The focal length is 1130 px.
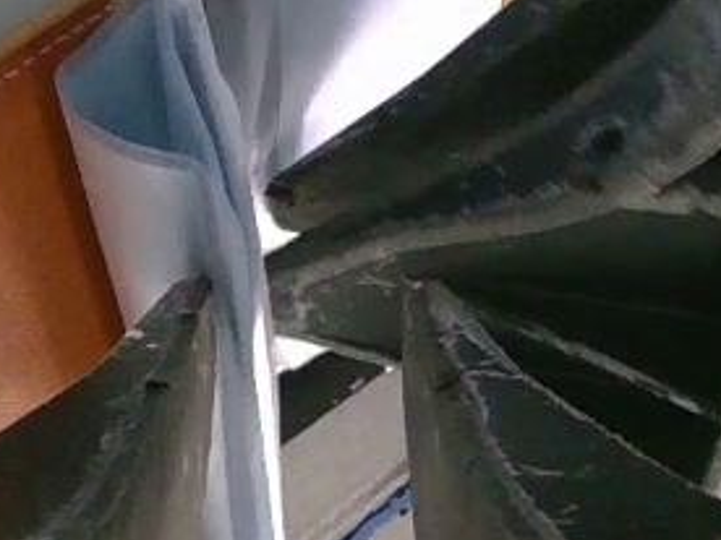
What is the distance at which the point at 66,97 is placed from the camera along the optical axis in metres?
0.15

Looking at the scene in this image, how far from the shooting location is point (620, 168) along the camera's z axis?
0.412 feet

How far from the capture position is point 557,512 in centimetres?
7.8

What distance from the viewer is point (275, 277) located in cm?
17.6

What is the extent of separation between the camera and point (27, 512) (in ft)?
0.25

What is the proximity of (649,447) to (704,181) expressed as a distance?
0.151 ft

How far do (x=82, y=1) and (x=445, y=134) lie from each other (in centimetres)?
5.8

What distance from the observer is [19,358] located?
178 millimetres

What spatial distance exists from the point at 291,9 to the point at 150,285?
0.170 feet

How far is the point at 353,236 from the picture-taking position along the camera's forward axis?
0.17 metres

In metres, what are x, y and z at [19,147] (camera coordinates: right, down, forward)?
(-0.049, -0.018, 0.159)

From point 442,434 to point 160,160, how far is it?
0.07m

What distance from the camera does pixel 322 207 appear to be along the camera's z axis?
190 mm

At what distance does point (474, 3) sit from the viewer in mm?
216

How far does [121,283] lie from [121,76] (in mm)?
34

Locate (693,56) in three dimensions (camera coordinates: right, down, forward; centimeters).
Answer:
(3.5, -2.2, 11.7)

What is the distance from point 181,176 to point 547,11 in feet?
0.19

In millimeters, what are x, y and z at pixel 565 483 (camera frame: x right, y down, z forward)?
(15, 15, 84)
